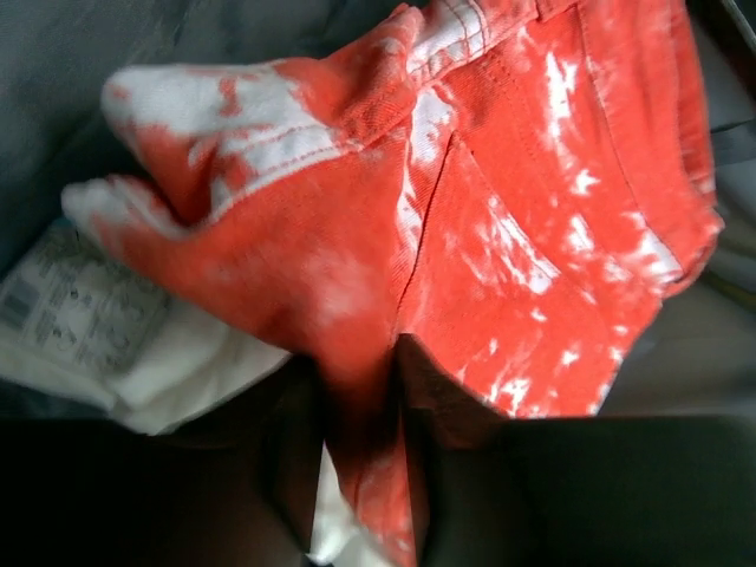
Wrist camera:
Q: Where does the white label at (x=71, y=307) sit laterally compared with the fingertips in meters?
A: 0.082 m left
Q: Estimate the distance from the camera to the red fabric at (x=496, y=225). (in meters)
A: 0.167 m
Q: What is the lateral distance, with direction, from the gripper tips to the red fabric at (x=496, y=225) in meters?
A: 0.048 m right
Q: distance from camera to the white label at (x=71, y=307) in meters?
A: 0.130 m
